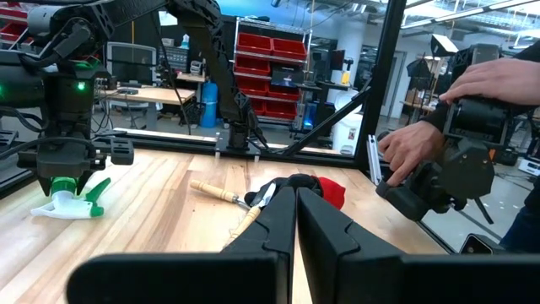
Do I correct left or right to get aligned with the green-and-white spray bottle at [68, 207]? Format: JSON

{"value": "left"}

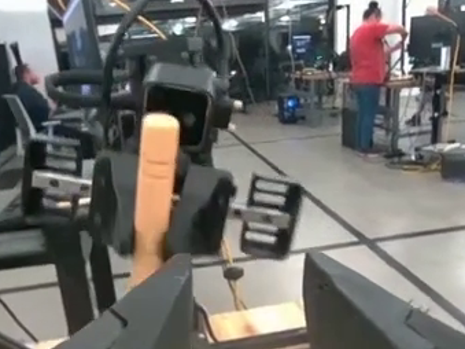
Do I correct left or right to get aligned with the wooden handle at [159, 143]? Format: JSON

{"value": "left"}

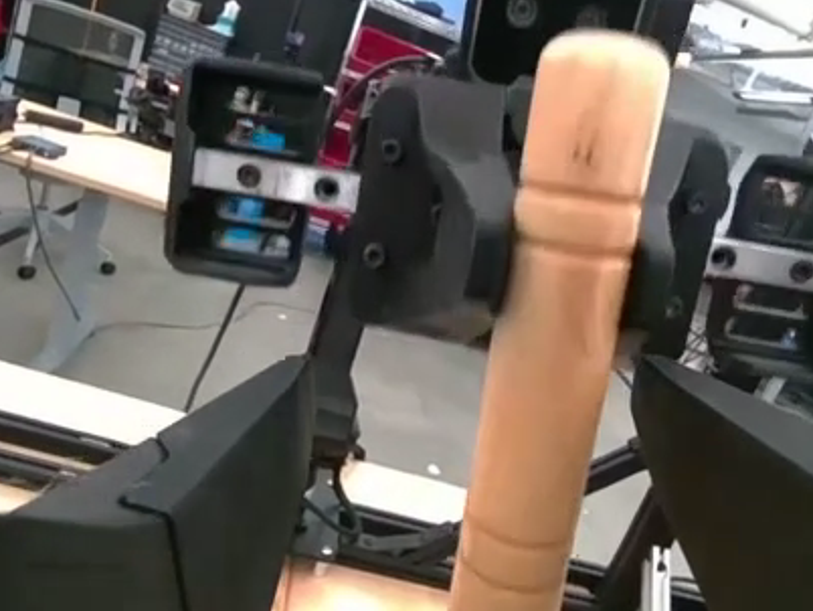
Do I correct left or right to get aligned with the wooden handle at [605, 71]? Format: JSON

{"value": "right"}

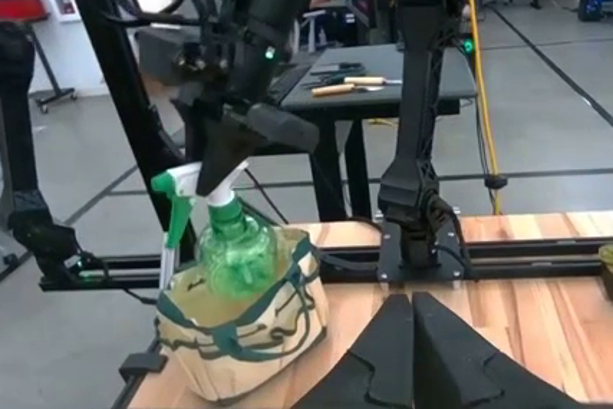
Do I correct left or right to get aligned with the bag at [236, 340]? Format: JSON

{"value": "left"}

